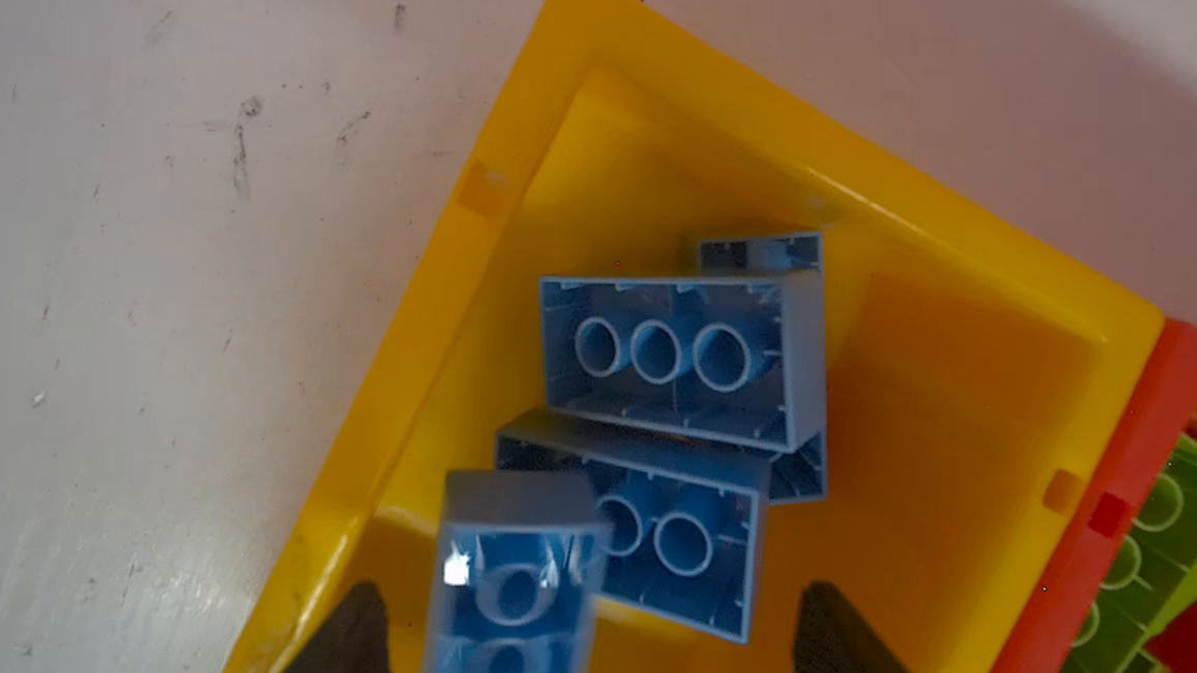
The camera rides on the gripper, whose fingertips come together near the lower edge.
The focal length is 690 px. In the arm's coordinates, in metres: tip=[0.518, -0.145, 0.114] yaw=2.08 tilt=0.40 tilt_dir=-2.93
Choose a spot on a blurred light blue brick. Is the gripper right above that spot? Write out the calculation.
Blurred light blue brick: pixel (502, 657)
Where the gripper would land: (569, 545)
Error right in the picture ≈ -0.011 m
Error up in the picture ≈ -0.018 m
Picture right, in the arm's axes = (cos(yaw), sin(yaw)) = (cos(2.08), sin(2.08)) = (-0.487, 0.873)
Picture up, in the arm's axes = (-sin(yaw), cos(yaw)) = (-0.873, -0.487)
Move = error right × picture right + error up × picture up = -0.011 × (-0.487, 0.873) + (-0.018) × (-0.873, -0.487) = (0.021, -0.001) m
New position = tip + move = (0.518, -0.145) + (0.021, -0.001) = (0.539, -0.146) m
Length of the move = √(0.021² + (-0.001)²) = 0.021 m
Lined up (within 0.02 m)? 0.021 ≥ 0.02, so no
